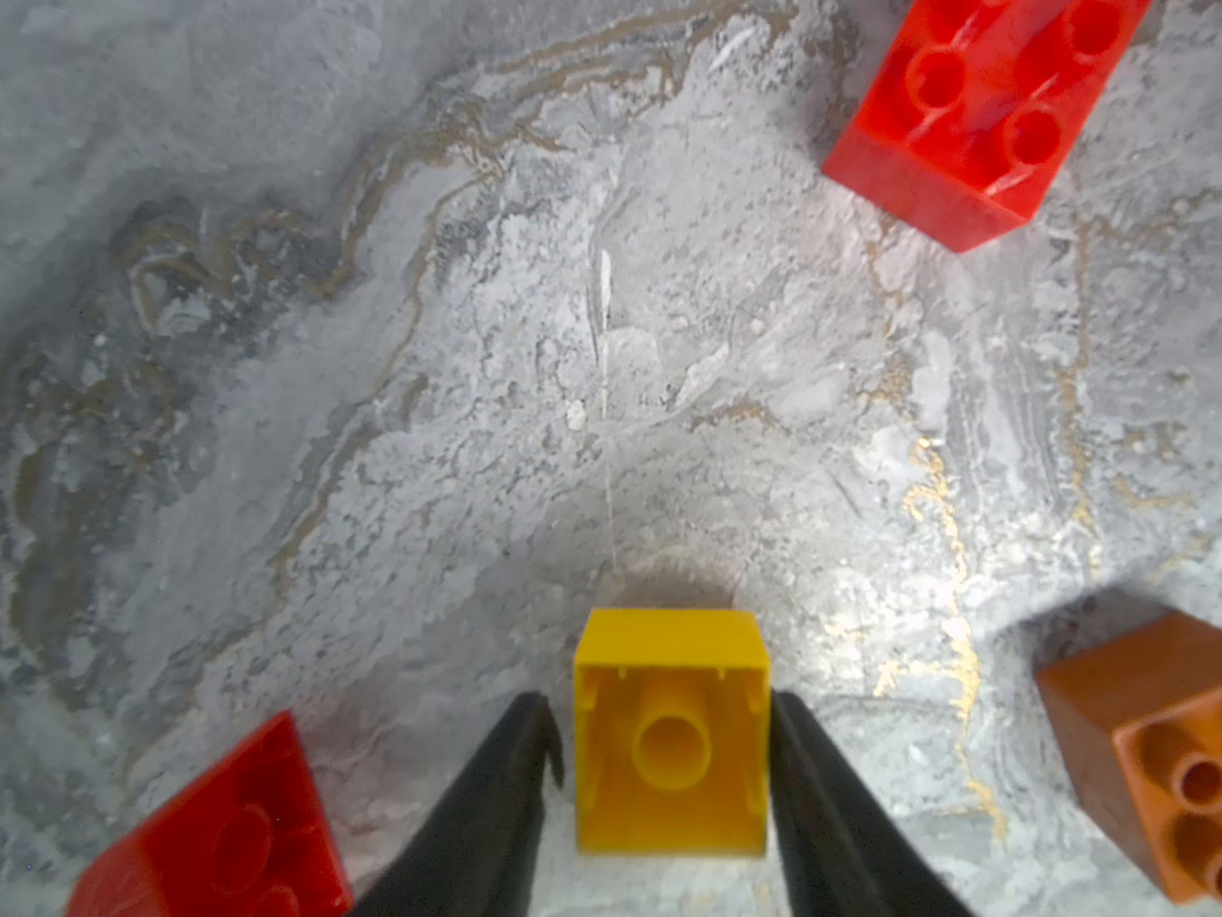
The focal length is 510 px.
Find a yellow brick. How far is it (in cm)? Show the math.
Location: (668, 666)
Endpoints: (576, 732), (767, 732)
Apparent size = 767 - 576 = 191 px
True size ~ 3.1 cm
Distance = focal length * true size / apparent size = 510 * 3.1 / 191 = 8.3 cm
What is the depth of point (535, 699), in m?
0.092
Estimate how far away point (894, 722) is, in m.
0.104
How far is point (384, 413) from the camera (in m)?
0.102
